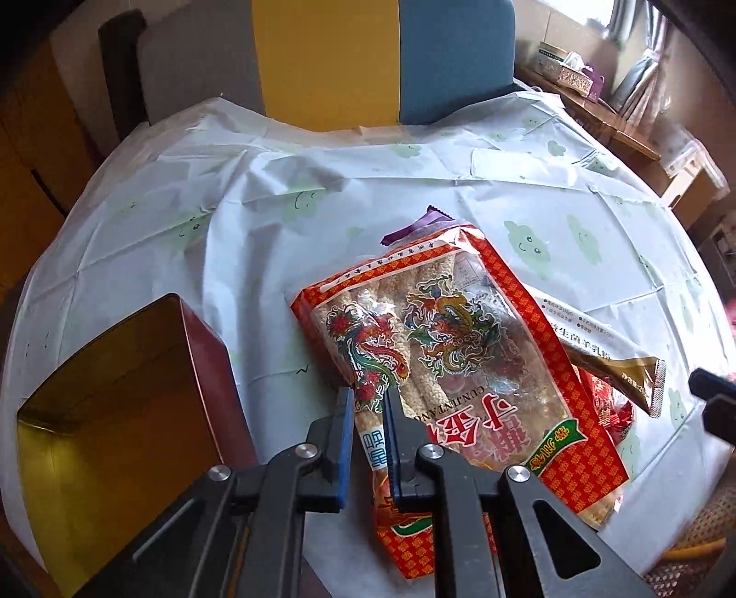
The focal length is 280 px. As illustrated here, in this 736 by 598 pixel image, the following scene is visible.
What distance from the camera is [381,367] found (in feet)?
0.478

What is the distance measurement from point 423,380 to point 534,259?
0.566 feet

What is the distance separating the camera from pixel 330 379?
0.171m

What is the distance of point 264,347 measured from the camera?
0.593 feet

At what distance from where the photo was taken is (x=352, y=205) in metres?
0.233

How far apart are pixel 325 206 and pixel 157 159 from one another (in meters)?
0.317

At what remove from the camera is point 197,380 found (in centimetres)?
11.7

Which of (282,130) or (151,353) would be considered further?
(282,130)

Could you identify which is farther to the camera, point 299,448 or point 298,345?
point 298,345

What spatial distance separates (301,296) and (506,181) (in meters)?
0.267

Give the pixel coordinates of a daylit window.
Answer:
(598,12)

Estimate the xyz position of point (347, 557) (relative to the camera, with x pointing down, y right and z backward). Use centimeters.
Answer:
(13.9, -1.1, -12.3)

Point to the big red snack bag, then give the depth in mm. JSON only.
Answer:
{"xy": [441, 368], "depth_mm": 143}

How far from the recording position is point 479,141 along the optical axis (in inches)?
20.24

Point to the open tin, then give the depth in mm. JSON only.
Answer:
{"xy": [133, 391], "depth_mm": 161}

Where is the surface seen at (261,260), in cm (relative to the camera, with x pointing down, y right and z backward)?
(-4.9, -8.3, -21.1)

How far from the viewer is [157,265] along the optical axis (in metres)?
0.214

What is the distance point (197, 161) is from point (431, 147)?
0.321 metres

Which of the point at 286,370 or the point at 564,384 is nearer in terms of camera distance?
the point at 564,384

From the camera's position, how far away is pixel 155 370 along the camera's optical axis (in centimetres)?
16.9
